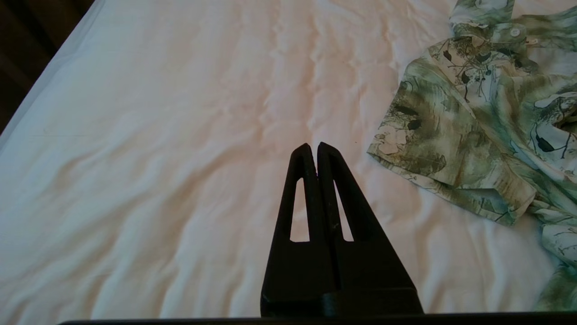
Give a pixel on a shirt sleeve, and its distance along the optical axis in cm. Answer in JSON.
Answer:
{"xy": [473, 126], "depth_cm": 36.9}

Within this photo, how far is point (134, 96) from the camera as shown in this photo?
0.388 meters

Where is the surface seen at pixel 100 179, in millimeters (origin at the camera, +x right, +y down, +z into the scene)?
(-208, 15, 317)

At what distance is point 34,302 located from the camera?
0.246m

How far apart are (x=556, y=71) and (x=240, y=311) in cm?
56.1

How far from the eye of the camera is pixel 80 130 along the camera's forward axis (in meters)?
0.351

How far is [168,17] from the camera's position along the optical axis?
0.490 meters

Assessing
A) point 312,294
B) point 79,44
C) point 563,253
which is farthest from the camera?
point 79,44

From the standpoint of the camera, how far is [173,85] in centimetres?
40.6

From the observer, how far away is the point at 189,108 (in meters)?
0.383

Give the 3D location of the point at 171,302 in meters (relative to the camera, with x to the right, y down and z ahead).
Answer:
(-0.105, 0.120, 0.256)

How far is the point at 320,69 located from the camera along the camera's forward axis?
1.468ft

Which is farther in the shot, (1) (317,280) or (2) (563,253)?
(2) (563,253)

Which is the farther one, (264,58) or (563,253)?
(264,58)

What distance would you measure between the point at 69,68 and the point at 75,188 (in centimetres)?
20.5

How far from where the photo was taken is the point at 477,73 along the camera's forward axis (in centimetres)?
42.2

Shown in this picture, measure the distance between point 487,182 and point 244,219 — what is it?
263 mm

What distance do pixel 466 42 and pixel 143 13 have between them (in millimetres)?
534
